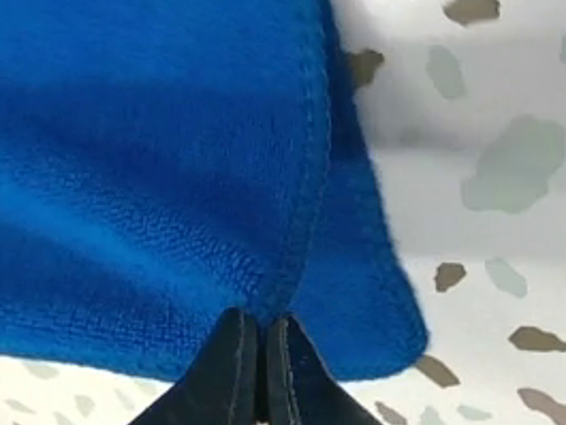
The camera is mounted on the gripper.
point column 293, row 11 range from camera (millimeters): 168
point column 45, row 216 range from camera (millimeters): 198
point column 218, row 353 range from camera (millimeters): 117
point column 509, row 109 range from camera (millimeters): 165
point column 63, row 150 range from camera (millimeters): 198
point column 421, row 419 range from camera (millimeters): 226
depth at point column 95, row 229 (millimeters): 188
